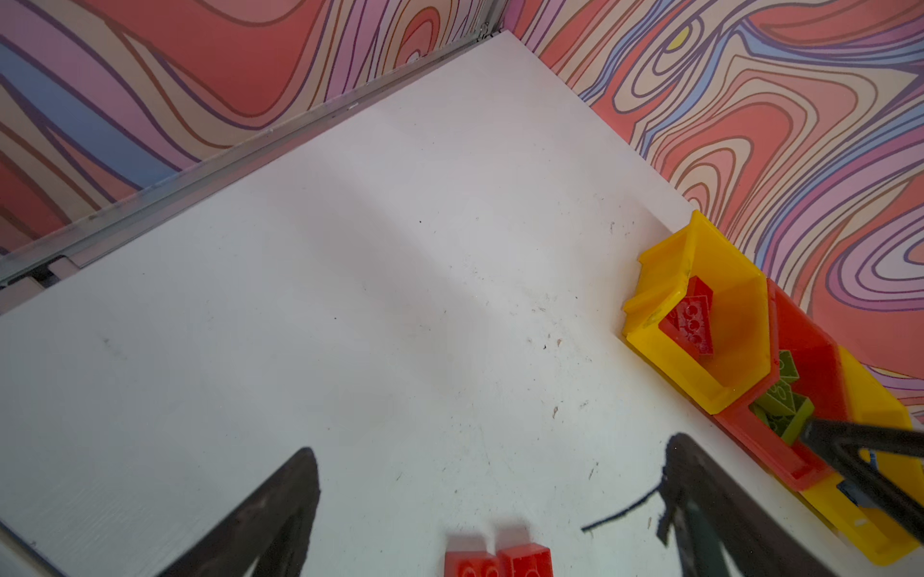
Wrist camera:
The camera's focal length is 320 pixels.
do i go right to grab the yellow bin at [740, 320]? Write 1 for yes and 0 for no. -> 1
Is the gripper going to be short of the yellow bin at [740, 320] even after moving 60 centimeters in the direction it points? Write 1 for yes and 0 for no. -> 0
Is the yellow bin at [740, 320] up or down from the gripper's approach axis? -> down
